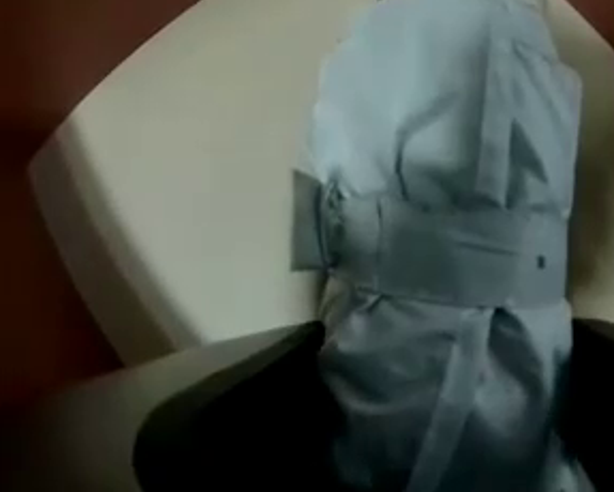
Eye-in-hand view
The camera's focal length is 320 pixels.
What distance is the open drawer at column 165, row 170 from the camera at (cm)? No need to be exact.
15 centimetres
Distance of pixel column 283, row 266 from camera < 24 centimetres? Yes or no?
Yes
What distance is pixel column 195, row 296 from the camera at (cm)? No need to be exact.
15 centimetres
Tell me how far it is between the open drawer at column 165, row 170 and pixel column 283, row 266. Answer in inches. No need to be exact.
3 inches
